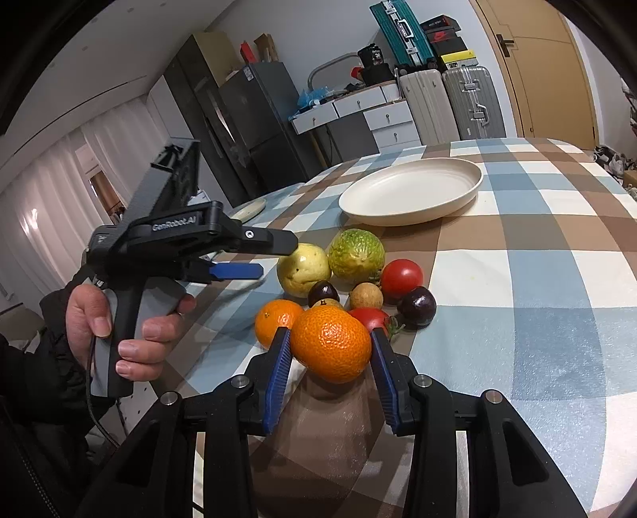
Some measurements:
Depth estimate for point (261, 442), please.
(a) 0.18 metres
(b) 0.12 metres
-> b
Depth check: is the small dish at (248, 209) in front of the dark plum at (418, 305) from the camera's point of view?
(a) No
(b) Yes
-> a
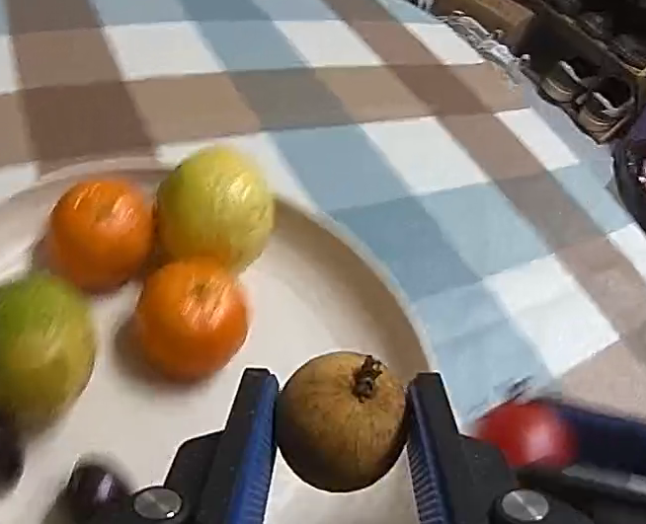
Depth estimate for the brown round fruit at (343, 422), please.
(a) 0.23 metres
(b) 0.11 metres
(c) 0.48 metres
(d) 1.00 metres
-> b
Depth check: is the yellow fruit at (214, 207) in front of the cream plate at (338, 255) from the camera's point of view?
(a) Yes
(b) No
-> a
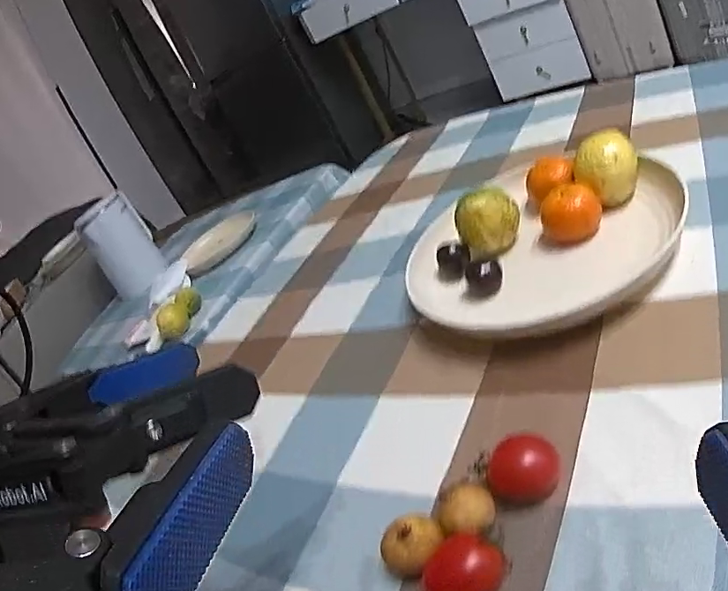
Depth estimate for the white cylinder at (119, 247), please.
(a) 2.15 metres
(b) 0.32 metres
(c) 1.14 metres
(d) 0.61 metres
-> c
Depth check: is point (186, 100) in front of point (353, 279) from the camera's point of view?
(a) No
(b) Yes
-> a
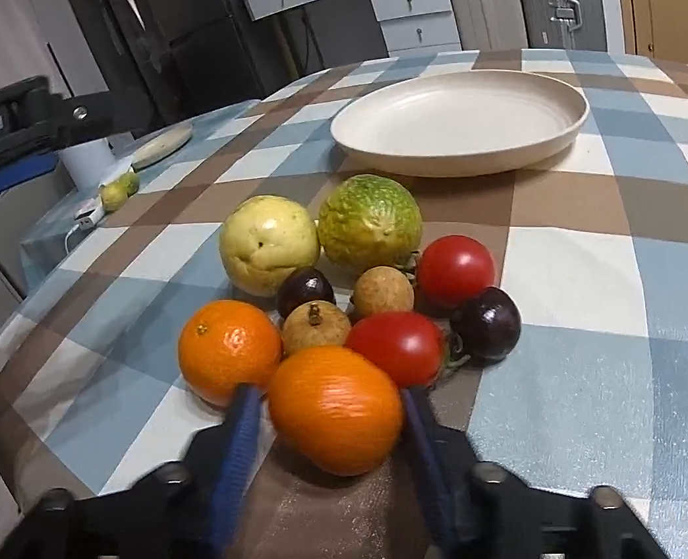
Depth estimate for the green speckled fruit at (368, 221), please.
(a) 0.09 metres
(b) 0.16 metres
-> b
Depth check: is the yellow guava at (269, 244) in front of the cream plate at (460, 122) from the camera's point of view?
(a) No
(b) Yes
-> b
